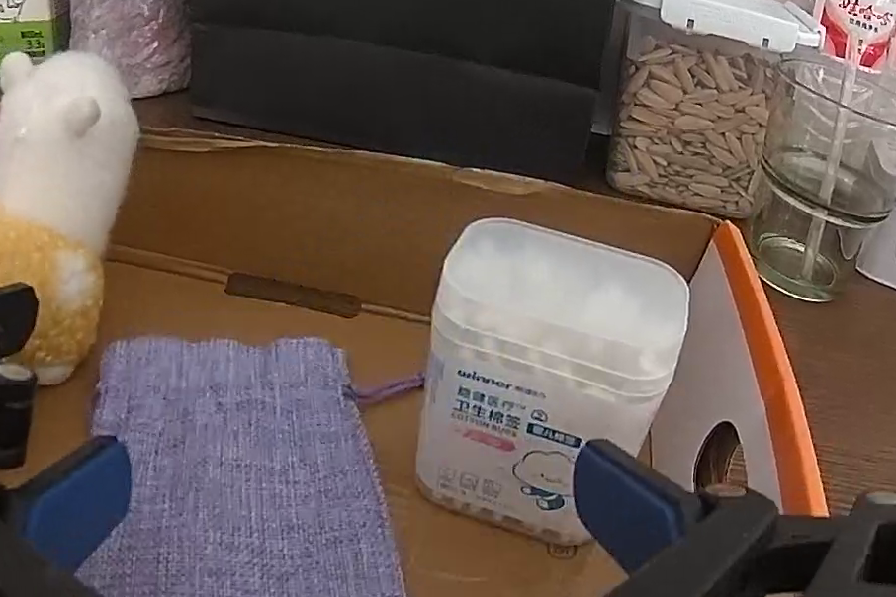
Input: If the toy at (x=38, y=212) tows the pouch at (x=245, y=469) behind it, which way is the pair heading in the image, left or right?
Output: left
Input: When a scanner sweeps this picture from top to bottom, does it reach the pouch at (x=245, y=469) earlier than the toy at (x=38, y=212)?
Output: no
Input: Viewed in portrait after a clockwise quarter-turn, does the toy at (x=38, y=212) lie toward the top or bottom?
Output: top
